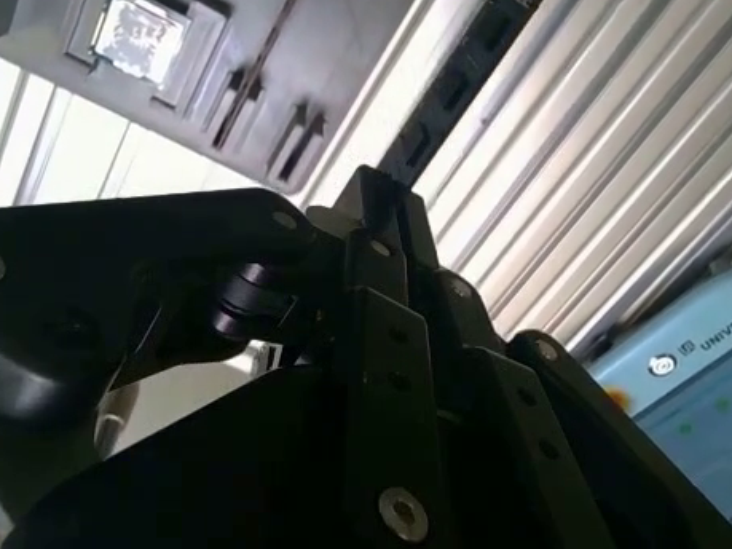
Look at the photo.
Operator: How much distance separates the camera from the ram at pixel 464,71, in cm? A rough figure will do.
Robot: 14 cm.
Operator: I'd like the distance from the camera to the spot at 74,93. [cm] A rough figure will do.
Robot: 31 cm.
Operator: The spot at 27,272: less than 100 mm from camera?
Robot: Yes.
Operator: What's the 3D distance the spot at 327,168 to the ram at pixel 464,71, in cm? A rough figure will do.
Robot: 21 cm.
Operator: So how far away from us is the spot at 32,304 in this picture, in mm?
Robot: 71 mm.
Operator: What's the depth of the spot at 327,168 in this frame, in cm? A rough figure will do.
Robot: 34 cm.
